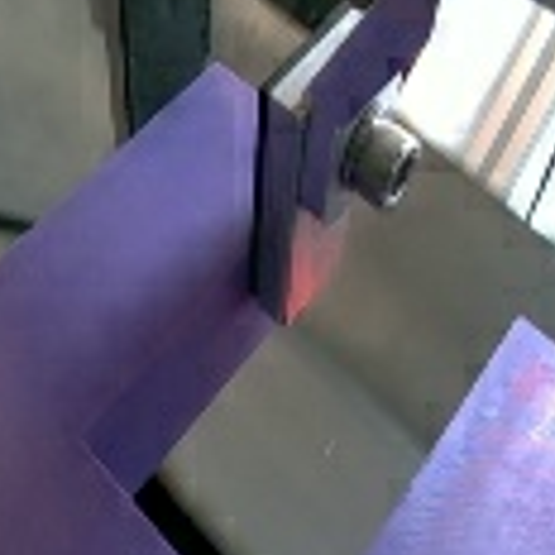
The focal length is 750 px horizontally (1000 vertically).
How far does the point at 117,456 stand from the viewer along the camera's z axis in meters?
0.17

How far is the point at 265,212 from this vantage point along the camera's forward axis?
0.18 m

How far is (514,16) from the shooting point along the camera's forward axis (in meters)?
0.67

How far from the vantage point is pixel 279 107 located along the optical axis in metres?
0.17

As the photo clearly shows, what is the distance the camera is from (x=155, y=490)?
15.4 centimetres

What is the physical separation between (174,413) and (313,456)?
21.6 centimetres

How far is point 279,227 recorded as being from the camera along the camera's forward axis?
18.3 centimetres

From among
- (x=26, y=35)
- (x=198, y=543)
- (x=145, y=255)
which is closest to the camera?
(x=198, y=543)

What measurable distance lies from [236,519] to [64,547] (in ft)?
0.49

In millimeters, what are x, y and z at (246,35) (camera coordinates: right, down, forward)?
(-28, -150, 639)

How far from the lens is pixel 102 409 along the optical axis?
161mm

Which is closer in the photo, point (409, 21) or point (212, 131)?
point (409, 21)

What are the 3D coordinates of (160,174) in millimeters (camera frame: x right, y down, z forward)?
(-31, -20, 198)

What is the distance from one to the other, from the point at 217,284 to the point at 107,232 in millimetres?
30

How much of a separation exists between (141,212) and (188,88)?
0.04m

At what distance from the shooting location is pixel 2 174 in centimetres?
35.5

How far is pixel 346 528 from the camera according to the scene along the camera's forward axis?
35.3 cm

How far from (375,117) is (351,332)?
0.41 meters

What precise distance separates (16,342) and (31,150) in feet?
0.76

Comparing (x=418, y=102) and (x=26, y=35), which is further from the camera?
(x=418, y=102)

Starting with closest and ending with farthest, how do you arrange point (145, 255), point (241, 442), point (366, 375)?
point (145, 255) < point (241, 442) < point (366, 375)

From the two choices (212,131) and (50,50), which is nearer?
(212,131)

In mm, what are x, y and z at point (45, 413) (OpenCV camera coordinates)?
(-51, 22, 158)
